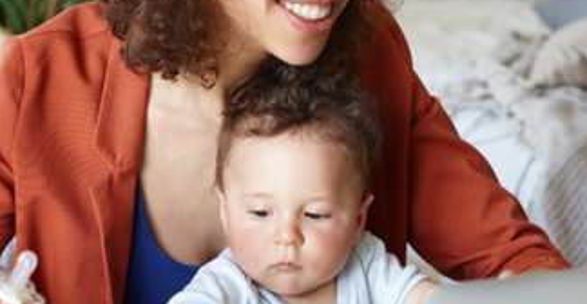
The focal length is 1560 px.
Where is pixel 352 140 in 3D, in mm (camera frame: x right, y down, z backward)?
(57, -11, -1514)

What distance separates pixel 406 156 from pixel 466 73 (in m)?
1.56

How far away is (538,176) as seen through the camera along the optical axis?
9.28ft

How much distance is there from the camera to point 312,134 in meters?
1.49

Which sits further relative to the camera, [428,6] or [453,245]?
[428,6]

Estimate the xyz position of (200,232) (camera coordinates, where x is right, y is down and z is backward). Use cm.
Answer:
(-9, 8, -158)

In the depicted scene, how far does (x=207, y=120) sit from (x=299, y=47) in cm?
17

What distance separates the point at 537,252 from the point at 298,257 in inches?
11.9

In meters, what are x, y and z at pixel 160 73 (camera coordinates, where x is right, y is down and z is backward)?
(-0.13, -0.08, -1.54)

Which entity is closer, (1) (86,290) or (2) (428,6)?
(1) (86,290)

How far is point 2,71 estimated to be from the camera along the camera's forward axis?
151 centimetres

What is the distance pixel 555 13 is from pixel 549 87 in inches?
22.1

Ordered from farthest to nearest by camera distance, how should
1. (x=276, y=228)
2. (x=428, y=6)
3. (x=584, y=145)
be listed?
(x=428, y=6) → (x=584, y=145) → (x=276, y=228)

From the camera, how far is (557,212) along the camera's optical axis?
111 inches

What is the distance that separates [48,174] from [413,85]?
0.44 meters

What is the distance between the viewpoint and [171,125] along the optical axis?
5.22 feet

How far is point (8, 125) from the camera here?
1.48 meters

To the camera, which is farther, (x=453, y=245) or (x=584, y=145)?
(x=584, y=145)

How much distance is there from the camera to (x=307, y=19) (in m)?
1.46

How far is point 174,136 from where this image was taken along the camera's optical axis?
159 centimetres

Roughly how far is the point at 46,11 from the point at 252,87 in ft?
6.53

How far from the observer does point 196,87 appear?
1.59 m

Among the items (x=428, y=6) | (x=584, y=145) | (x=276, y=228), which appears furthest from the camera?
(x=428, y=6)
